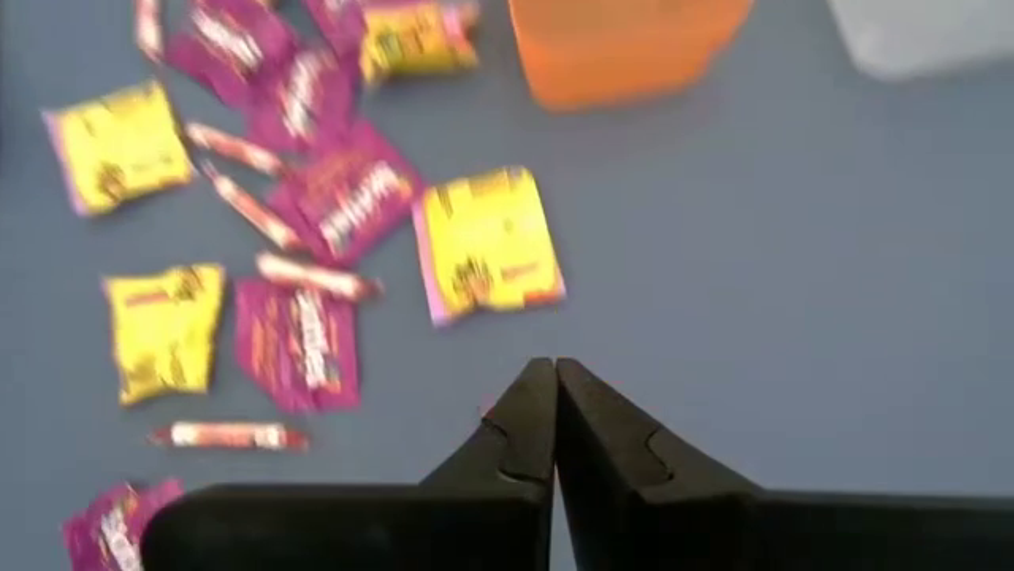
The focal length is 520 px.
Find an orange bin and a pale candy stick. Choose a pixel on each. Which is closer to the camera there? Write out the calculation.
Orange bin: at (610, 49), depth ≈ 26.7 cm
Pale candy stick: at (287, 272), depth ≈ 30.1 cm
Compare the depths: 26.7 < 30.1
Closer to the camera: orange bin
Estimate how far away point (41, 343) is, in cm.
31.4
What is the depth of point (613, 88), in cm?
30.7
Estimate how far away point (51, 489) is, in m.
0.293
